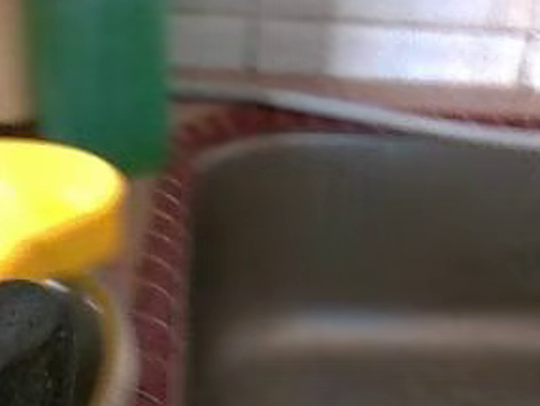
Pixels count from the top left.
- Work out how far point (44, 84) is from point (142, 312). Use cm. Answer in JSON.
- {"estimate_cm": 13.0}
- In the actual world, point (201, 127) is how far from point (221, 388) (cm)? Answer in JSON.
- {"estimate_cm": 14.9}
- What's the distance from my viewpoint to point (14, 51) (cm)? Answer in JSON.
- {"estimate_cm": 32.8}
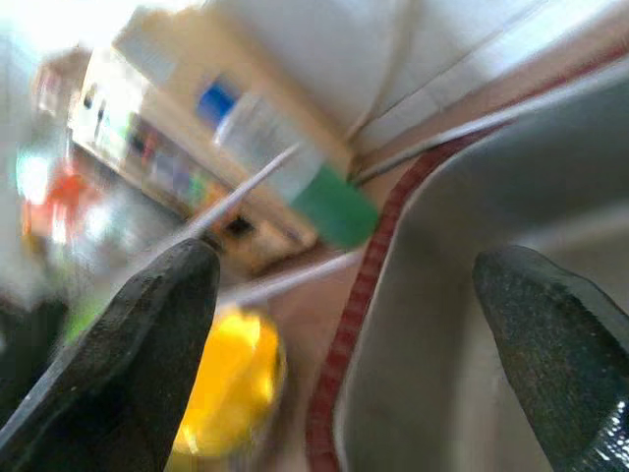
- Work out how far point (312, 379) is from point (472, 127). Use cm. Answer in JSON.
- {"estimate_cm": 27.1}
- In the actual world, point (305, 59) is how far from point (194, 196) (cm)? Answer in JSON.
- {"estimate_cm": 21.3}
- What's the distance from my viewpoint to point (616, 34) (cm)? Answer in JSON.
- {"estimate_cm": 31.8}
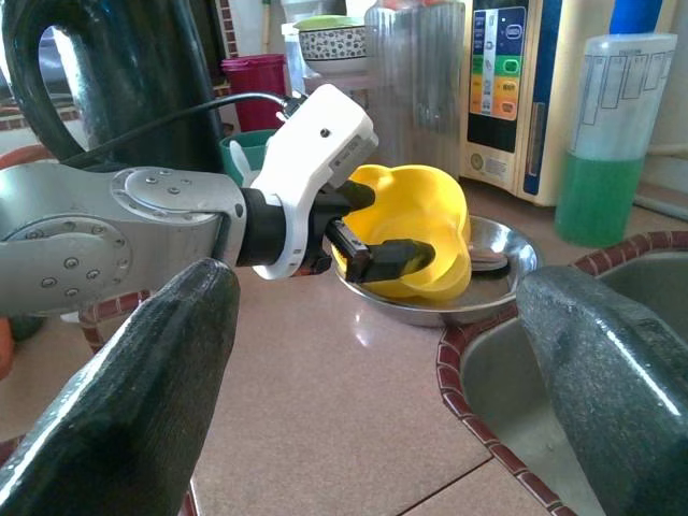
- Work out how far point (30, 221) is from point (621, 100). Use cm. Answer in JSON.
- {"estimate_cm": 39.0}
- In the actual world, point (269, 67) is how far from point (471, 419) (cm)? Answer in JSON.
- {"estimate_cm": 64.4}
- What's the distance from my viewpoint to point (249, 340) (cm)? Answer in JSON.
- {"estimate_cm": 32.2}
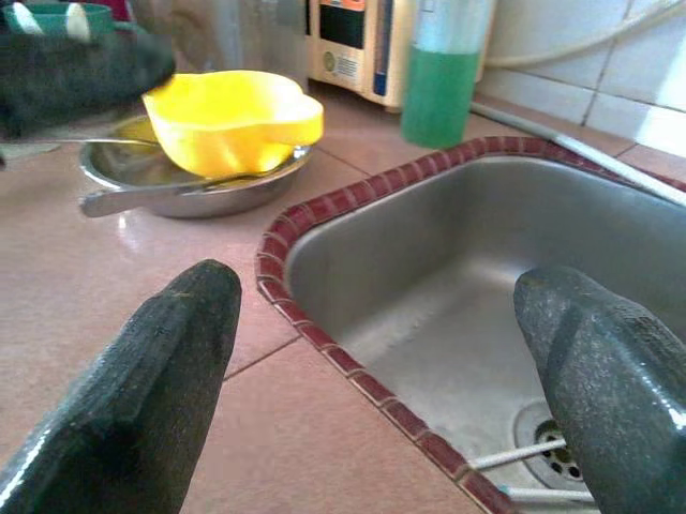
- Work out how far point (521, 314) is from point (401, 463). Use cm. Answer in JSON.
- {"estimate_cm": 9.1}
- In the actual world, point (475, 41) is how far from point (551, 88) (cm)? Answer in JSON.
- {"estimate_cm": 17.5}
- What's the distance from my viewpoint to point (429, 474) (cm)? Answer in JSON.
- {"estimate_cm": 15.5}
